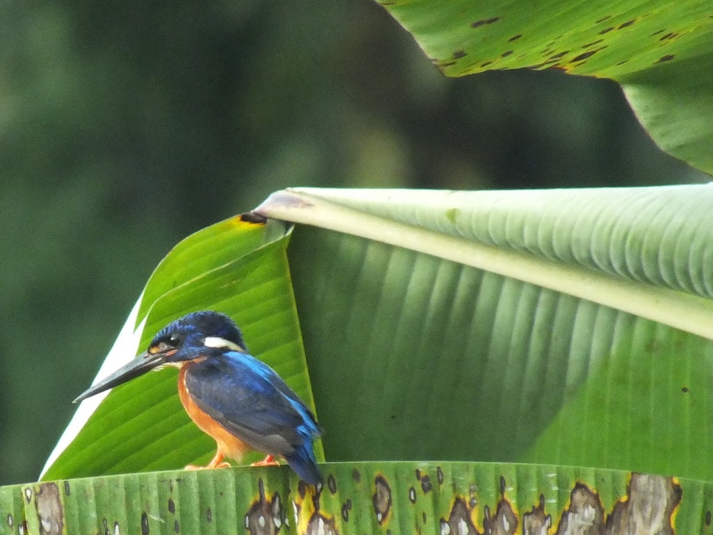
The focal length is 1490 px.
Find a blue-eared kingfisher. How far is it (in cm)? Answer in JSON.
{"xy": [228, 392], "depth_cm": 63.8}
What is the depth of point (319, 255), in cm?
71.8
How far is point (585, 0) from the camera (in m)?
0.594
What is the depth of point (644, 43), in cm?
61.0
